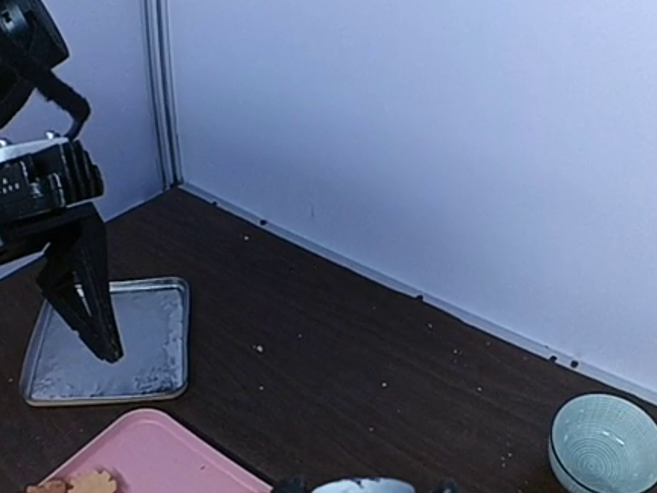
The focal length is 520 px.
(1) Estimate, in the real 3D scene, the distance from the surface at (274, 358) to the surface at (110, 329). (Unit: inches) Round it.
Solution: around 11 in
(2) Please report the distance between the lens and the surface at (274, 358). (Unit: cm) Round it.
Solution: around 53 cm
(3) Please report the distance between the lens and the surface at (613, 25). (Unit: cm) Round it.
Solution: around 37 cm
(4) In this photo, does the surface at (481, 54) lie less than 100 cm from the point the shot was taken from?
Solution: yes
